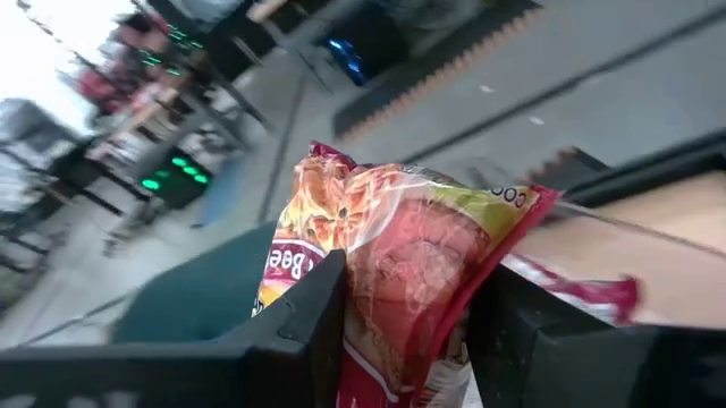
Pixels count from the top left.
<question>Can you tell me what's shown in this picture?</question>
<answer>A black gripper is holding up a red and yellow food packet, with a blurry, tilted room with a pale floor and some glowing green lights in the background.</answer>
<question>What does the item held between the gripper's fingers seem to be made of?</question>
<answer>It seems to be made of thin, shiny plastic wrapping.</answer>
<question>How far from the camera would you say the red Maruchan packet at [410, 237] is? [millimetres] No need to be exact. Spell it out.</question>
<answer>eighty-nine millimetres</answer>
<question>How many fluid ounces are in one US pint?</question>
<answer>There are 16 US fluid ounces in one US pint.</answer>
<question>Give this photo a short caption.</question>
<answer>Gripper holding a colorful food packet</answer>
